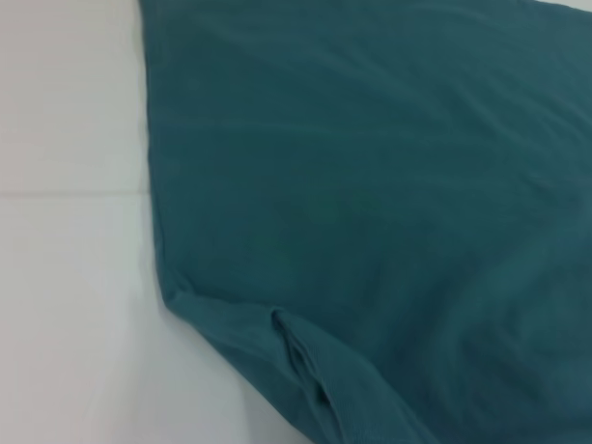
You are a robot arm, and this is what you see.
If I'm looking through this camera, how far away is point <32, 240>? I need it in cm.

25.5 cm, roughly.

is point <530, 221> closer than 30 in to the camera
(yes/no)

yes

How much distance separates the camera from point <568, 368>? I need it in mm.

Around 280 mm.

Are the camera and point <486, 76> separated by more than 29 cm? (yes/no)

yes

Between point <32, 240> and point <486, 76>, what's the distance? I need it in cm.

It's about 35.1 cm.

